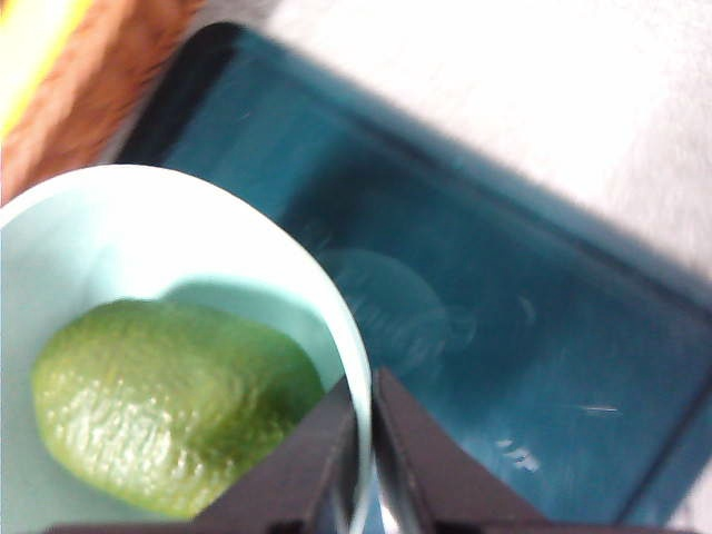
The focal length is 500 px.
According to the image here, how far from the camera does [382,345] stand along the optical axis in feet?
0.67

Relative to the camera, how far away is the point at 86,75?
200 millimetres

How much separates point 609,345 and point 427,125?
0.363 ft

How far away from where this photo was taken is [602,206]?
0.628ft

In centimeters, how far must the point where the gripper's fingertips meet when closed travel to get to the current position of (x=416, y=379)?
8.0

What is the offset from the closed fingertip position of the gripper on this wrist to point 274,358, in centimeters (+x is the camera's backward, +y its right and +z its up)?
(-0.5, -2.4, 0.6)

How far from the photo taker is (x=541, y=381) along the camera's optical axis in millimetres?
188

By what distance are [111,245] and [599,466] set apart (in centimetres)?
17.7

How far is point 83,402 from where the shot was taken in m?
0.12

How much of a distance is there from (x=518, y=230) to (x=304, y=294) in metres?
0.10

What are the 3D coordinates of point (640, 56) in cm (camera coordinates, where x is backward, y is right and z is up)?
(-19.4, 10.6, 8.1)

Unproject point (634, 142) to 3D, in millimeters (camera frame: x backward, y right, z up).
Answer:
(-192, 102, 47)

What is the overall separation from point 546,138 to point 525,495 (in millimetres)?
136

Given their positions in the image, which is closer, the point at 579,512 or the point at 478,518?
the point at 478,518

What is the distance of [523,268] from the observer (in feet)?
0.63

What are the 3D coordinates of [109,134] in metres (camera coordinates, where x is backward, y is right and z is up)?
(-0.236, -0.120, 0.062)

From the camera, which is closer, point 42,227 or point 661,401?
point 42,227

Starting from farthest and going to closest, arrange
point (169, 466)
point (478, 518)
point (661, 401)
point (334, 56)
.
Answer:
point (334, 56) > point (661, 401) > point (169, 466) > point (478, 518)

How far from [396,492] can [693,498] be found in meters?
0.14

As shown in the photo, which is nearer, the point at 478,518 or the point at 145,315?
the point at 478,518

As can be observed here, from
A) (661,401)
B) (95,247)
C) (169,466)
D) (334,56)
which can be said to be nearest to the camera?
(169,466)

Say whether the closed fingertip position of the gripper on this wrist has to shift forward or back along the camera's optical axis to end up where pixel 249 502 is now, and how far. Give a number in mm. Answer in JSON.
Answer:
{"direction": "back", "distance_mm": 53}

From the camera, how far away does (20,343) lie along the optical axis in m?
0.14

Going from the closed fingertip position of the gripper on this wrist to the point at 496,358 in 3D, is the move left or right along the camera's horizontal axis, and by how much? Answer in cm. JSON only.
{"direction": "right", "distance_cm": 5.0}

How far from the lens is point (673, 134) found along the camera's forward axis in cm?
18.9

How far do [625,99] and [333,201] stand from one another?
121 mm

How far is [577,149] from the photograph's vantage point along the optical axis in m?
0.20
